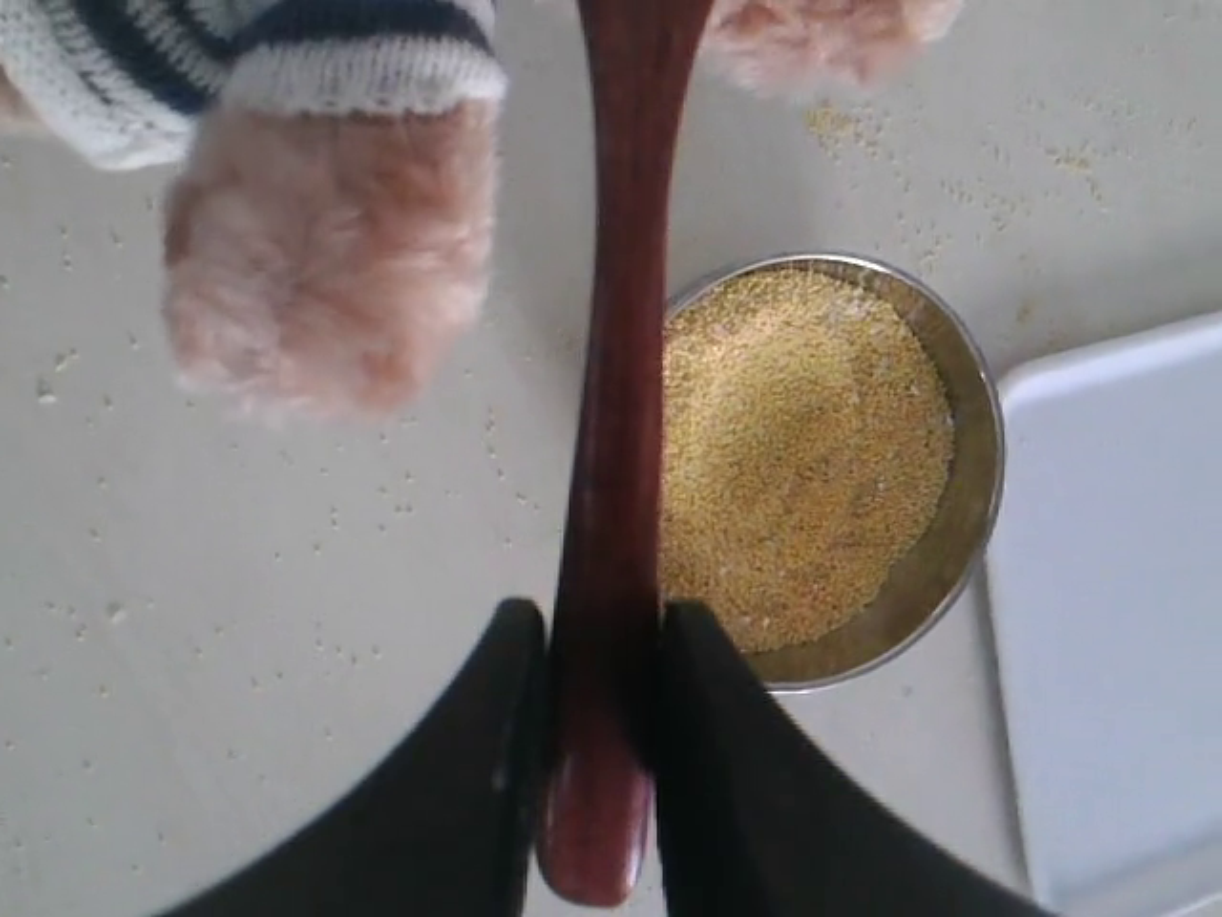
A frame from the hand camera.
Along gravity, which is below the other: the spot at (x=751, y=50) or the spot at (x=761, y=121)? The spot at (x=761, y=121).
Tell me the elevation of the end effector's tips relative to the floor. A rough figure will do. 217 millimetres.
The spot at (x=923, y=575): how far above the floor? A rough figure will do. 52 millimetres.
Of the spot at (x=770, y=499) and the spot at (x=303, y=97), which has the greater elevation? The spot at (x=303, y=97).
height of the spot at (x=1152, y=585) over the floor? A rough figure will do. 0 millimetres.
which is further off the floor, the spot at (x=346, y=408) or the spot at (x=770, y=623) The spot at (x=346, y=408).
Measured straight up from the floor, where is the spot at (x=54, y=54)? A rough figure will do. 154 millimetres.
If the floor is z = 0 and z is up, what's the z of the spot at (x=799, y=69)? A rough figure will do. 152 millimetres.
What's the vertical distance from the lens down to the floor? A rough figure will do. 329 millimetres.
